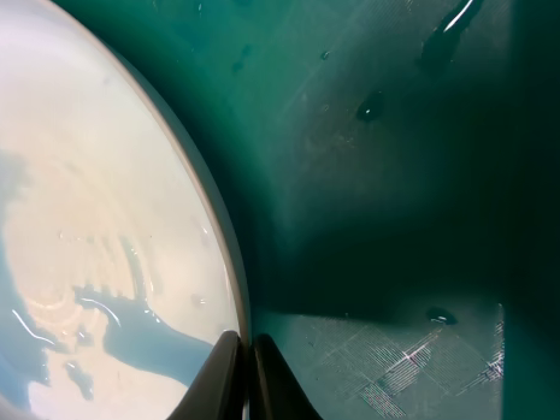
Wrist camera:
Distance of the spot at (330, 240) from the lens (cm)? roughly 9.8 cm
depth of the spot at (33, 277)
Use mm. roughly 133 mm
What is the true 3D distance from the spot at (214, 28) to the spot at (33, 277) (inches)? roughly 4.2 in
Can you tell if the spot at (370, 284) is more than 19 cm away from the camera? no
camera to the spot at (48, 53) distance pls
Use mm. roughly 106 mm
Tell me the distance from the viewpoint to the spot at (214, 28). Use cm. roughly 9.3 cm
